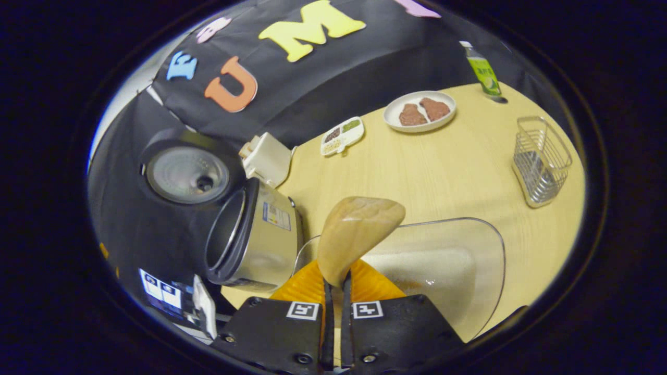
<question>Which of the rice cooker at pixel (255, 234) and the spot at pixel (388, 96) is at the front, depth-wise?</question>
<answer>The rice cooker at pixel (255, 234) is nearer.</answer>
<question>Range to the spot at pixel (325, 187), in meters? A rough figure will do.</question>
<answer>About 0.43m from the camera.</answer>
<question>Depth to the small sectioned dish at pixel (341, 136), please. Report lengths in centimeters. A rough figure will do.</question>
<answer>About 51cm.</answer>
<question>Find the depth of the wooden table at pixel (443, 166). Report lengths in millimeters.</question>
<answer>It's roughly 254mm from the lens.</answer>
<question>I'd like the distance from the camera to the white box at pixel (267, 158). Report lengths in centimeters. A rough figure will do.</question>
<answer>The depth is 51cm.</answer>
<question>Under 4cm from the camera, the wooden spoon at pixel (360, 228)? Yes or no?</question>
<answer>No.</answer>
